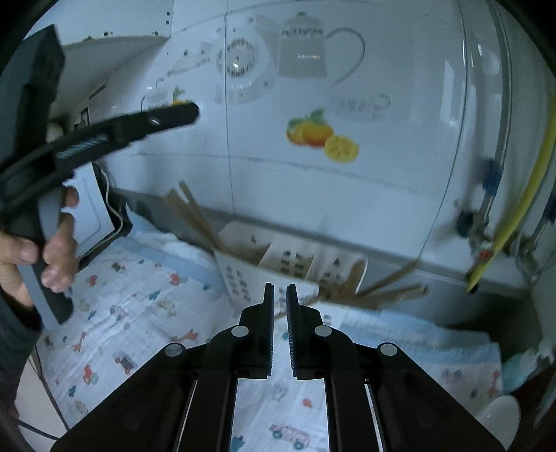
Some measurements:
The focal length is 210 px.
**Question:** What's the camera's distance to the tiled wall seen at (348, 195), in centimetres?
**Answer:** 28.5 centimetres or so.

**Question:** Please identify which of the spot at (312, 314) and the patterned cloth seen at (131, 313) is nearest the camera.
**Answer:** The spot at (312, 314) is the nearer one.

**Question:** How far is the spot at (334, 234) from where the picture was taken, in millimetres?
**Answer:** Roughly 330 millimetres.

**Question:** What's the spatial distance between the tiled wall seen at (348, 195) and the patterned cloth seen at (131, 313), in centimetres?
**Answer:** It comes to 43.2 centimetres.

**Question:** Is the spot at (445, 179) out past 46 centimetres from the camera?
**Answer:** No

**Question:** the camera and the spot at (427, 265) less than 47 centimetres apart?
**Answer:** Yes

